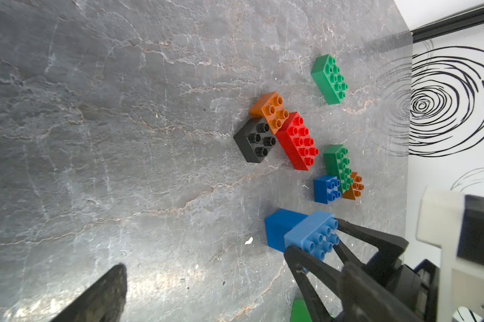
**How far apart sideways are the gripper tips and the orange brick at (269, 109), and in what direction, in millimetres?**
Right 40 mm.

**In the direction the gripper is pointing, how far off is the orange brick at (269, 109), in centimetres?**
Approx. 16 cm.

